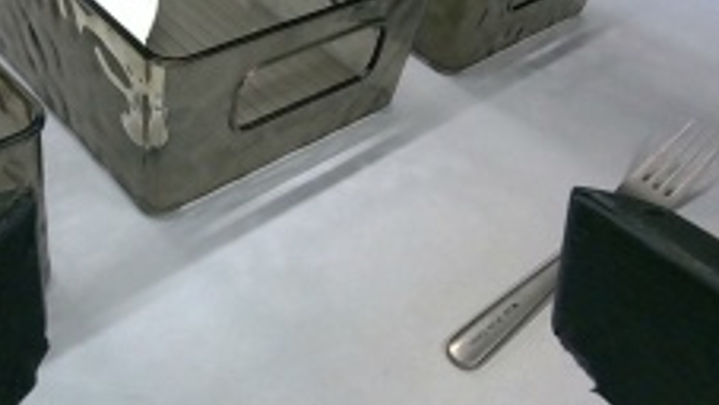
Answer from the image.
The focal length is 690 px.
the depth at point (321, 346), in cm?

Approximately 24.5 centimetres

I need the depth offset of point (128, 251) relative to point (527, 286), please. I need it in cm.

Approximately -3.8 centimetres

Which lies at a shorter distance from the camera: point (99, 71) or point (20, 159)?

Point (20, 159)

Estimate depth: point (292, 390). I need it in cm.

Approximately 23.1 centimetres

